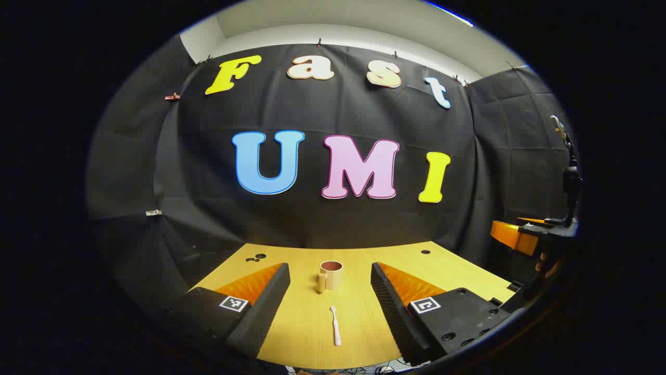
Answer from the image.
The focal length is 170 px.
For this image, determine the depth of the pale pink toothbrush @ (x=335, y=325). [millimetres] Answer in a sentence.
The camera is 307 millimeters from the pale pink toothbrush @ (x=335, y=325).
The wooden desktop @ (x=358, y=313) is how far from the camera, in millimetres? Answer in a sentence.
The camera is 364 millimeters from the wooden desktop @ (x=358, y=313).
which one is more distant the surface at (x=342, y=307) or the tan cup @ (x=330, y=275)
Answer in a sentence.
The tan cup @ (x=330, y=275) is further away.
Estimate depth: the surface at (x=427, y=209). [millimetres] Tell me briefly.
816 millimeters.
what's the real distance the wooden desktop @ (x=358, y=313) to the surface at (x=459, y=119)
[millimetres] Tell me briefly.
approx 1175 millimeters
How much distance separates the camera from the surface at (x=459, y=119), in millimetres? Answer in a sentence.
The surface at (x=459, y=119) sits about 718 millimeters away.
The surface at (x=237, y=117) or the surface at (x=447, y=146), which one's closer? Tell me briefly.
The surface at (x=237, y=117).
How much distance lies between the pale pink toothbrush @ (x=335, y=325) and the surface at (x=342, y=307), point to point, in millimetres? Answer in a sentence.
It's about 91 millimeters.
